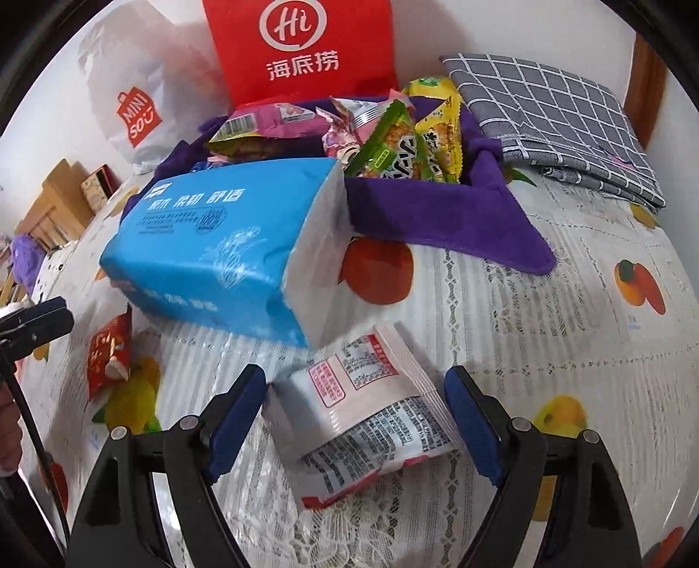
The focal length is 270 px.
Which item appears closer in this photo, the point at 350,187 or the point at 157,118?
the point at 350,187

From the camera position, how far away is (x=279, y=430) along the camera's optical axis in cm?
10.0

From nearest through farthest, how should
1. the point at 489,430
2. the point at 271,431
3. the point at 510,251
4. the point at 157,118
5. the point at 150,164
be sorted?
the point at 489,430 → the point at 271,431 → the point at 510,251 → the point at 157,118 → the point at 150,164

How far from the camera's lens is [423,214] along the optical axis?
0.150 meters

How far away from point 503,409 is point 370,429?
0.048 metres

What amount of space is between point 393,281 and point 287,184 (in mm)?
77

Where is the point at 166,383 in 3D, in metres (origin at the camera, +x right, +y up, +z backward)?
(-0.113, -0.052, -0.126)

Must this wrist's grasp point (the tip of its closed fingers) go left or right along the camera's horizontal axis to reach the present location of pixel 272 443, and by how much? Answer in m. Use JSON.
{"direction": "left", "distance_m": 0.039}

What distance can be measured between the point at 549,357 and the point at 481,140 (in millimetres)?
166

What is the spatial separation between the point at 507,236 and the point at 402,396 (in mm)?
113

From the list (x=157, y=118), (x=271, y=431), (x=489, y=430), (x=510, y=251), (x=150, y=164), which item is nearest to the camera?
(x=489, y=430)

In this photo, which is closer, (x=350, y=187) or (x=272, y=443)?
(x=272, y=443)

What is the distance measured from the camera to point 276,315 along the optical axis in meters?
0.107

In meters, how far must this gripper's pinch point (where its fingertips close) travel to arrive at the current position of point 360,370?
0.027

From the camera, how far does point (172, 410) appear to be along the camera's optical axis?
11.6cm

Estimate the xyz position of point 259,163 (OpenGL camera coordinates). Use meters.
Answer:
(-0.054, 0.076, -0.132)

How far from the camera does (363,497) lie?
90mm

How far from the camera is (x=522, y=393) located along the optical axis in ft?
0.351

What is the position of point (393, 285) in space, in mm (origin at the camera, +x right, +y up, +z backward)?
(21, 6, -149)

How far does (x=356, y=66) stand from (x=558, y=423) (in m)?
0.377

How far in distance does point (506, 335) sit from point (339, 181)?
120 millimetres

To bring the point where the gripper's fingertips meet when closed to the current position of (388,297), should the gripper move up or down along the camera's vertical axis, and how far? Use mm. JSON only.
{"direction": "up", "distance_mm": 37}

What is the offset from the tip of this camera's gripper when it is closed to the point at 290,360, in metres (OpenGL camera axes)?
(-0.034, 0.005, 0.000)

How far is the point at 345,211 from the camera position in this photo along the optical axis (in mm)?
154

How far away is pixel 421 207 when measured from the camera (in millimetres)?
148

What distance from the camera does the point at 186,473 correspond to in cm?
4.7
